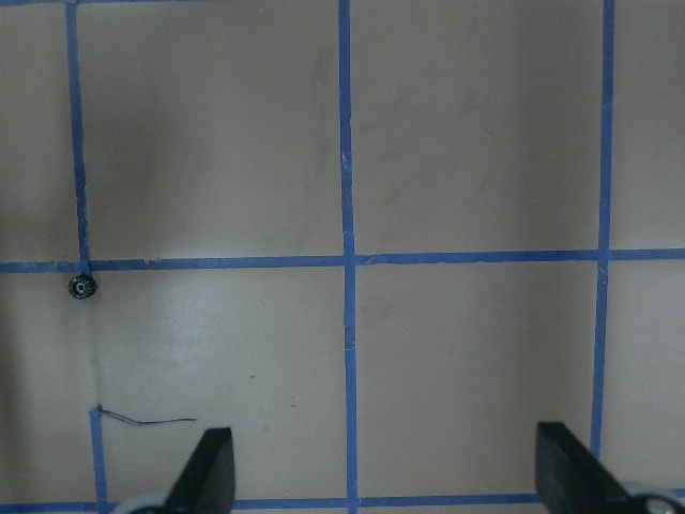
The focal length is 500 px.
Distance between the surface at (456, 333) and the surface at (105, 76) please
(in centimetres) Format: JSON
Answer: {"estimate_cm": 39.7}
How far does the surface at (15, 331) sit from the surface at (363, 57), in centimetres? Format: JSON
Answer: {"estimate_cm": 41.2}
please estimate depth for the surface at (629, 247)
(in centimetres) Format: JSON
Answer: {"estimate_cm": 46.5}
